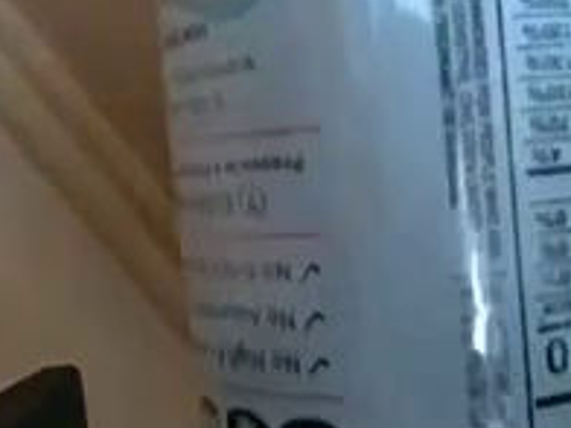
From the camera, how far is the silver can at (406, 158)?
About 3.4 inches
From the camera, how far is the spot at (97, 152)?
About 5.3 inches
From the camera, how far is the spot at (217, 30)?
About 3.6 inches
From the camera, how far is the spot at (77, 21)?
About 5.2 inches
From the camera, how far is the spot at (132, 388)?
About 5.4 inches
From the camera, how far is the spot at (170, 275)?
About 5.4 inches
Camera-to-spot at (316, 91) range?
About 3.4 inches
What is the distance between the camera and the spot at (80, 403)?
About 4.0 inches
